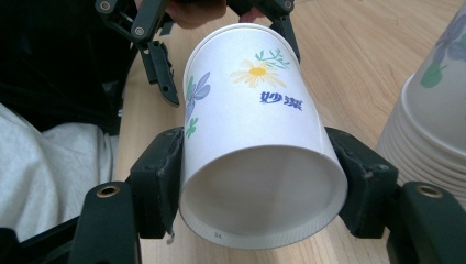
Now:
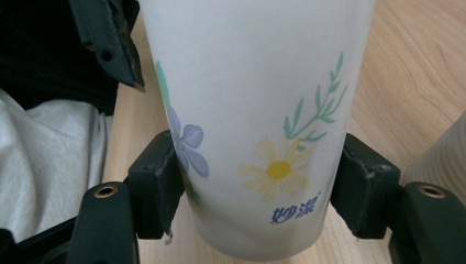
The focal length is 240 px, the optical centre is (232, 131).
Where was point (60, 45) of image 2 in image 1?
[70, 75]
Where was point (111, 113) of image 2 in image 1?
[115, 133]
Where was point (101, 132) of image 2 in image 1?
[107, 149]
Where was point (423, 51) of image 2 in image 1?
[378, 69]
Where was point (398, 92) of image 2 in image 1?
[358, 104]
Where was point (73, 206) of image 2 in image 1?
hidden
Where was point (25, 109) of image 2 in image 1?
[41, 132]
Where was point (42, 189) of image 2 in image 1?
[61, 198]
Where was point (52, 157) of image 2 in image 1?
[68, 172]
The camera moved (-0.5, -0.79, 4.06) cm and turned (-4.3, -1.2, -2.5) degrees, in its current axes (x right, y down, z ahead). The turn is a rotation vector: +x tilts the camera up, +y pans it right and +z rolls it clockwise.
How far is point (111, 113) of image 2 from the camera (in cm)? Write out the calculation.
In image 1: (115, 133)
Lens distortion: small
With the camera's turn undone = (115, 133) rotated by (4.3, 1.2, 2.5) degrees = (121, 110)
Parallax in x = 121 - 111 = 10 px
Pixels from centre = 121 - 232 = -111 px
Depth = (focal length * move right - pixels from centre * move ahead) / parallax = (240 * (-0.5) - (-111) * 4.06) / 10 = (-120 - (-450.66)) / 10 = 330.66 / 10 = 33.1 cm
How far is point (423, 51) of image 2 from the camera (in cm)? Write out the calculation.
In image 1: (378, 69)
Lens distortion: small
With the camera's turn undone = (378, 69) rotated by (4.3, 1.2, 2.5) degrees = (391, 55)
Parallax in x = 391 - 423 = -32 px
Pixels from centre = 391 - 232 = 159 px
Depth = (focal length * move right - pixels from centre * move ahead) / parallax = (240 * (-0.5) - 159 * 4.06) / (-32) = (-120 - 645.54) / (-32) = -765.54 / (-32) = 23.9 cm
